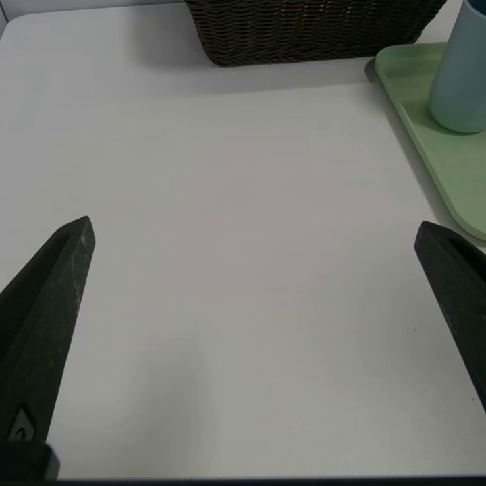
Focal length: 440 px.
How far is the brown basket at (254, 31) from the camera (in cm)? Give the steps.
Physical size ≈ 23.8 cm
Opposite edges: (198, 32), (420, 32)
Apparent size = 420 - 198 = 222 px
Distance = focal length × physical size / apparent size = 440 × 23.8 / 222 = 47.2 cm
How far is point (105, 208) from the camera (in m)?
0.36
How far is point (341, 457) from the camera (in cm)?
24.5
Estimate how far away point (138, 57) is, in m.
0.50
